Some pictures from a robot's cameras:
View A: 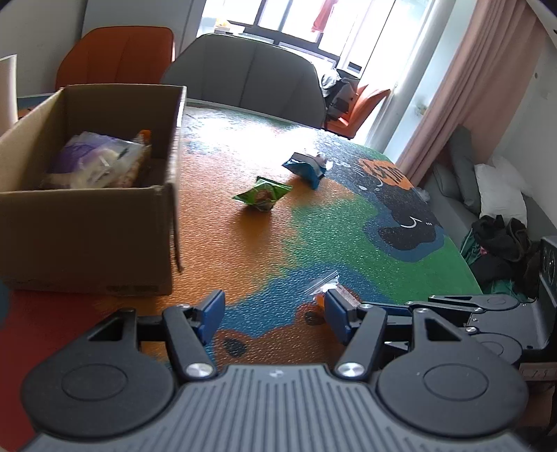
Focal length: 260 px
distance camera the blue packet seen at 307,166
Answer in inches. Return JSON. {"estimate_in": 13.8}
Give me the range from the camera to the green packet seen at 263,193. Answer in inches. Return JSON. {"estimate_in": 10.8}
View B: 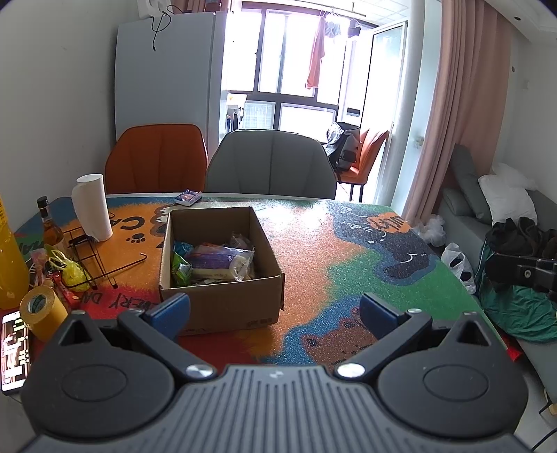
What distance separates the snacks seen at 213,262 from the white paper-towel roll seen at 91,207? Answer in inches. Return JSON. {"estimate_in": 12.4}
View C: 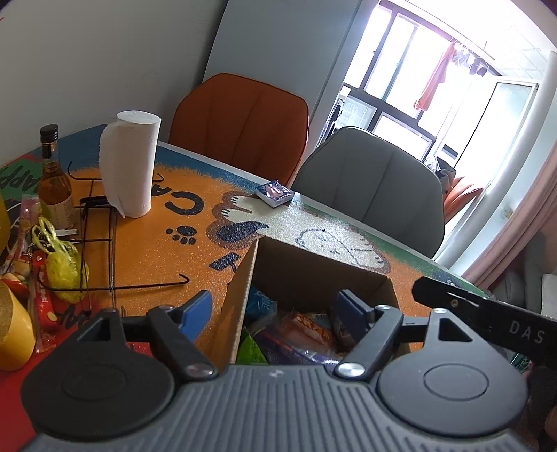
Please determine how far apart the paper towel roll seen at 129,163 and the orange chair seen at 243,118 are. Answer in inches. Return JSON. {"estimate_in": 24.8}
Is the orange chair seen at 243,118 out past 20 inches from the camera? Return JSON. {"estimate": true}
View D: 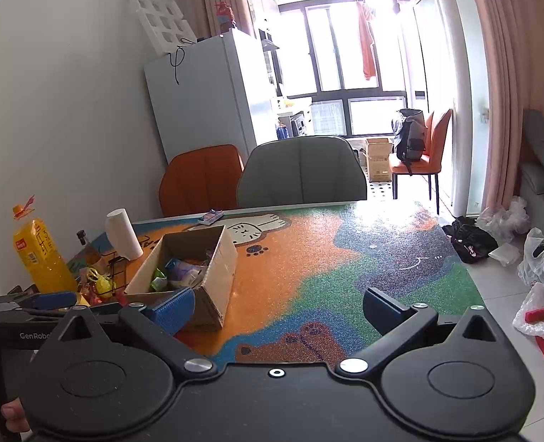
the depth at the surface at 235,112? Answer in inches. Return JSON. {"estimate_in": 45.8}
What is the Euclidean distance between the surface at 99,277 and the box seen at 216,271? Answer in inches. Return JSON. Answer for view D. {"estimate_in": 14.3}
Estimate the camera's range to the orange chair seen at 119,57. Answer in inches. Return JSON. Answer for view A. {"estimate_in": 24.6}
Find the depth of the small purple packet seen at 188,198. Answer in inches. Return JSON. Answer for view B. {"estimate_in": 26.9}
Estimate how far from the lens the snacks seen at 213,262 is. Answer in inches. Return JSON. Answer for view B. {"estimate_in": 14.8}
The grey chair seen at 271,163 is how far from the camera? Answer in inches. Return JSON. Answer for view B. {"estimate_in": 37.5}
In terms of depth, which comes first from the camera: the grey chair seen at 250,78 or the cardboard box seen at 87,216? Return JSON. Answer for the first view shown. {"estimate": "cardboard box"}
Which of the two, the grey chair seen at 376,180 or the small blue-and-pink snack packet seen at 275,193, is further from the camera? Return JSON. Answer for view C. {"estimate": "grey chair"}
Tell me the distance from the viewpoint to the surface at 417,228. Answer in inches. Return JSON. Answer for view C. {"estimate_in": 26.9}
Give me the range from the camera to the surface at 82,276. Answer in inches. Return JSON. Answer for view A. {"estimate_in": 5.1}
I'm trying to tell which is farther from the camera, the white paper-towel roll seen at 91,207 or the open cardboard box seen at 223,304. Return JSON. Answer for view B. {"estimate": "white paper-towel roll"}
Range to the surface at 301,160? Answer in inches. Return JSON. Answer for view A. {"estimate_in": 14.1}
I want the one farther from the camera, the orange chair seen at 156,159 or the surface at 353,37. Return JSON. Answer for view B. {"estimate": "surface at 353,37"}
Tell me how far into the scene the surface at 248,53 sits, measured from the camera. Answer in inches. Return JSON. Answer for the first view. {"estimate_in": 24.9}
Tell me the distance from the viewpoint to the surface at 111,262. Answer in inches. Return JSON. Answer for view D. {"estimate_in": 26.6}
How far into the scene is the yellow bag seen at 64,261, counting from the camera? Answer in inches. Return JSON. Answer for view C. {"estimate_in": 8.0}
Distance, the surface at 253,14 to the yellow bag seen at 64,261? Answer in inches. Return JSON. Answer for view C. {"estimate_in": 38.6}
